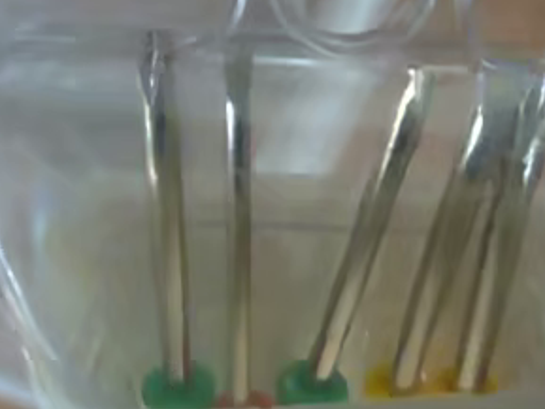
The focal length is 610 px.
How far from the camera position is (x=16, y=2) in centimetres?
26.2

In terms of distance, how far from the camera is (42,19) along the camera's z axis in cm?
26.4

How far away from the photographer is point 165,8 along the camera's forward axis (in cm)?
25.7

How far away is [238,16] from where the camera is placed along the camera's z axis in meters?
0.25

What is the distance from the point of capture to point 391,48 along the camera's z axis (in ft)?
0.82

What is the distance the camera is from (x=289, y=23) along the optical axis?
0.25 metres

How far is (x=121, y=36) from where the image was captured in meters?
0.26
